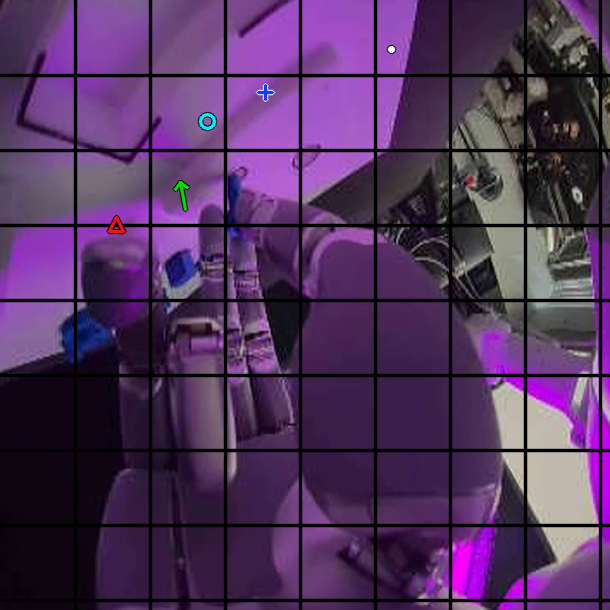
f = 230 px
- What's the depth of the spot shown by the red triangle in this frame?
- around 3.9 inches
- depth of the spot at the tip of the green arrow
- around 4.1 inches
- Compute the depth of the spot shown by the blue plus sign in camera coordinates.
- around 3.4 inches
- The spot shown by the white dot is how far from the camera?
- around 3.6 inches
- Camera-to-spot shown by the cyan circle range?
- around 3.3 inches
